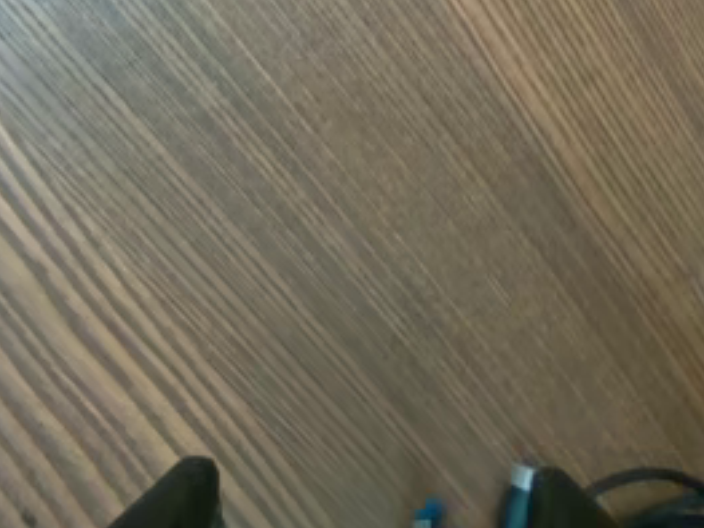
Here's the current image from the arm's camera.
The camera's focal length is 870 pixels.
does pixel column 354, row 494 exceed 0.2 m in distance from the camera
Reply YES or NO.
YES
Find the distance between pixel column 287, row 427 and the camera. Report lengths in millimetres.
266 mm
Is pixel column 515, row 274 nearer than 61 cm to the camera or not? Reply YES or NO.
YES
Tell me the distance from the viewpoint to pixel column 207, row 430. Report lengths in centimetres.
26.0 cm
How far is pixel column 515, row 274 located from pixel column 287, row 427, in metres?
0.084 m
